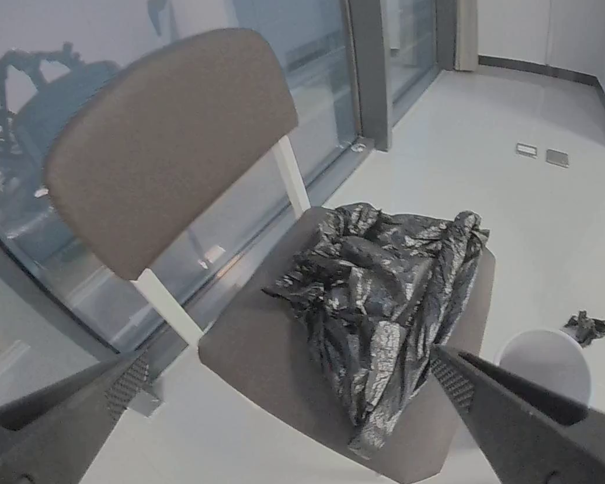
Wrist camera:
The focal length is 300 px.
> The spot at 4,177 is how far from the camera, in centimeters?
Roughly 43.0cm from the viewpoint.
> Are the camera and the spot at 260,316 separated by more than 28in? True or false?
false
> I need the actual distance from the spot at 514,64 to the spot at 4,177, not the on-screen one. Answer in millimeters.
Roughly 3254mm.
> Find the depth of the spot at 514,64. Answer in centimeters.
204.8cm, roughly.
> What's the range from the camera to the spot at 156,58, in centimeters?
Estimated at 28.3cm.
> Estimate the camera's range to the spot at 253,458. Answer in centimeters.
I'd say 67.2cm.
